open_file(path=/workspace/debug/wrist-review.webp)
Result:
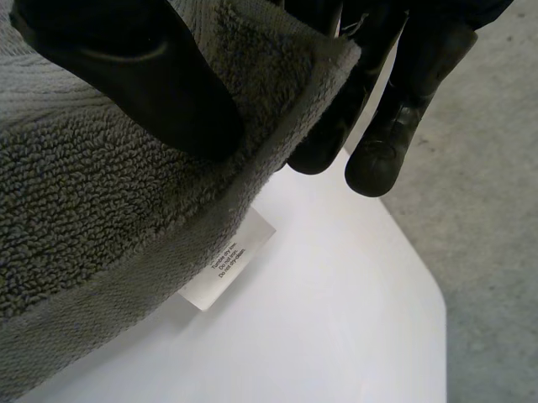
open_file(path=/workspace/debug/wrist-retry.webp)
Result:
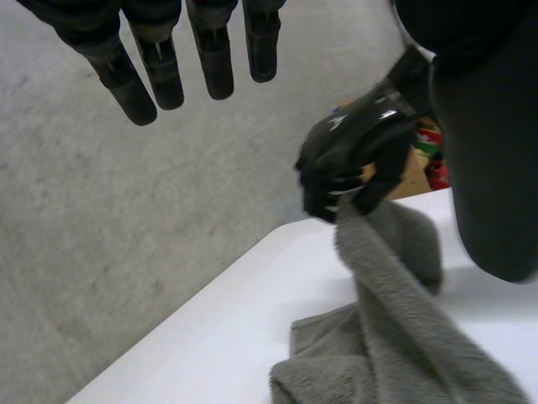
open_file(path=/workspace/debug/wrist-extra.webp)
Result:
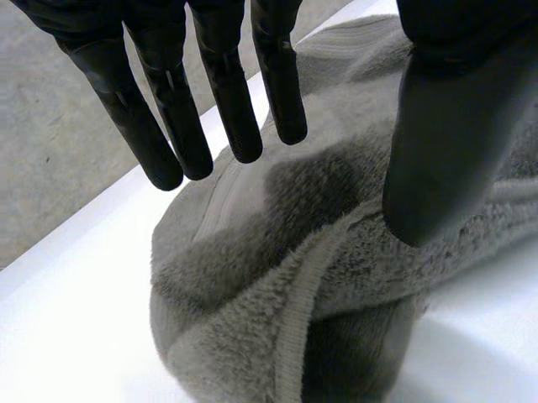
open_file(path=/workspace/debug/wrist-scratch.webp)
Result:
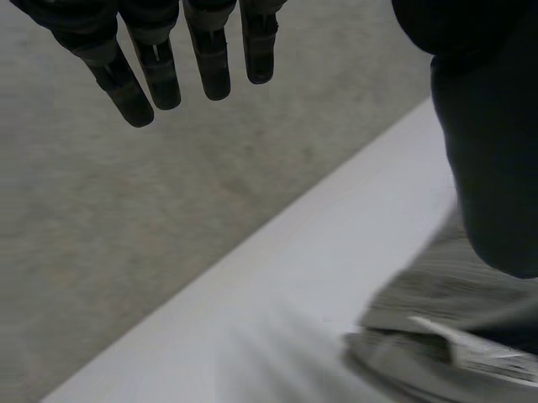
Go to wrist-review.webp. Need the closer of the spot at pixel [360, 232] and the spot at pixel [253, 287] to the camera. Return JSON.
{"value": "spot at pixel [253, 287]"}
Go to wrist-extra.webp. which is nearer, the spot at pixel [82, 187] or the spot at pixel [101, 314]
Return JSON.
{"value": "spot at pixel [101, 314]"}
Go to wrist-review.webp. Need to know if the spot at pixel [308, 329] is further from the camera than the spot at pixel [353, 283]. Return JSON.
{"value": false}
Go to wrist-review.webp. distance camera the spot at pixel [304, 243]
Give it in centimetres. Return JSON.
{"value_cm": 31.2}
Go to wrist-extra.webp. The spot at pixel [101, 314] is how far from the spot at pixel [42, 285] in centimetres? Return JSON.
{"value_cm": 17.4}
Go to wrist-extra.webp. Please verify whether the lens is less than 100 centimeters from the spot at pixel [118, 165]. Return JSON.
{"value": true}
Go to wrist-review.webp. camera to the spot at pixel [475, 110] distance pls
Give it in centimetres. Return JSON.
{"value_cm": 46.6}
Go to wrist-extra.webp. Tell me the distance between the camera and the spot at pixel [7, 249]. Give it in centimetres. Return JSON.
{"value_cm": 55.9}
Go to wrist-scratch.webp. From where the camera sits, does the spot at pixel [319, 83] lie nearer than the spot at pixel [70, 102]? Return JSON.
{"value": false}
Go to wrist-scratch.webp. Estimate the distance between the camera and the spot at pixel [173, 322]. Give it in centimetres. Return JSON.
{"value_cm": 52.8}
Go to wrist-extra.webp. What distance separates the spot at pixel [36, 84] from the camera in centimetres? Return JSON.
{"value_cm": 53.7}
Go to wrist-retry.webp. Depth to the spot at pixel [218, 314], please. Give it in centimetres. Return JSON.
{"value_cm": 65.2}
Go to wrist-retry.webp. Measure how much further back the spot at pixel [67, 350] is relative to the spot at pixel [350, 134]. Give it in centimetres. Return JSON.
{"value_cm": 28.3}
